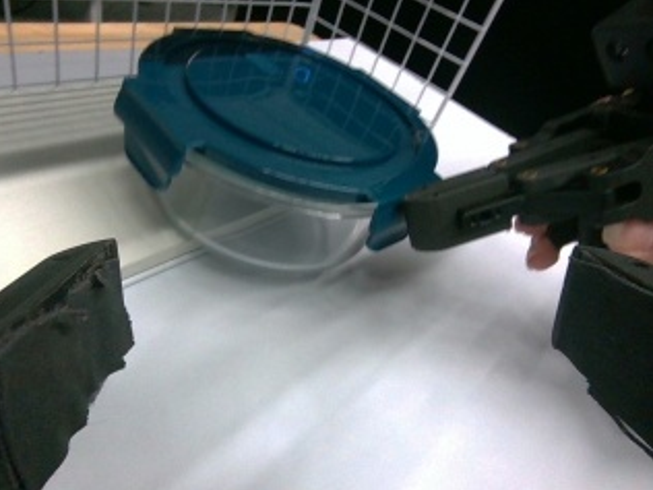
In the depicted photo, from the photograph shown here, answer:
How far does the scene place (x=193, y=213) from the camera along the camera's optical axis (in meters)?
0.20

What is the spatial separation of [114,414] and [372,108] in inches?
8.01

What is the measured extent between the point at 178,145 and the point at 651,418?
0.546 feet

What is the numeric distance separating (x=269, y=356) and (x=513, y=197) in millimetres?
123

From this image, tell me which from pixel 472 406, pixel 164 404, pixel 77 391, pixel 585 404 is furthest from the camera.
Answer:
pixel 585 404

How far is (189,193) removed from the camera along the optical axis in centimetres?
19.2

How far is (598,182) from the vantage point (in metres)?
0.16

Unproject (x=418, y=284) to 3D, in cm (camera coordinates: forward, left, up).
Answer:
(27.9, -5.6, -2.4)

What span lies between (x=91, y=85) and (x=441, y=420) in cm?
29.2

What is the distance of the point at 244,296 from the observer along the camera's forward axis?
0.22 m

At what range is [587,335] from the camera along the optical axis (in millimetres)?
87

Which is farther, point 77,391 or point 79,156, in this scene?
point 79,156

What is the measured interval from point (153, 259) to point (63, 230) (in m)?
0.04

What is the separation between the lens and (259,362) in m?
0.20

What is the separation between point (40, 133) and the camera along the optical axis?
23.7 centimetres

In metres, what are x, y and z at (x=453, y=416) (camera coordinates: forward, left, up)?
(0.216, -0.060, -0.081)

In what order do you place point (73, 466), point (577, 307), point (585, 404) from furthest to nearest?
point (585, 404), point (73, 466), point (577, 307)

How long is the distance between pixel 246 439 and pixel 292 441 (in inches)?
0.73

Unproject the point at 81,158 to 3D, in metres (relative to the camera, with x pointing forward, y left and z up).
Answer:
(0.234, 0.133, 0.047)

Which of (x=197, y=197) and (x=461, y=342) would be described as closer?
(x=197, y=197)

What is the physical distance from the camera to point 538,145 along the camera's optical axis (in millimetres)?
208

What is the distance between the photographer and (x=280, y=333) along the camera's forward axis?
21.5cm

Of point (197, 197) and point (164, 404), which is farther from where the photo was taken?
point (197, 197)
